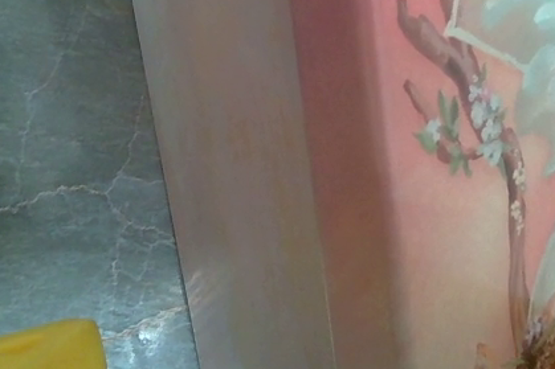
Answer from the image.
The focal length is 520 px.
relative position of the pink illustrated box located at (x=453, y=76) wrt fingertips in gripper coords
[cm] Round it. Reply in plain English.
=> To get to the pink illustrated box located at (x=453, y=76): 1 cm right, 5 cm up and 0 cm back.
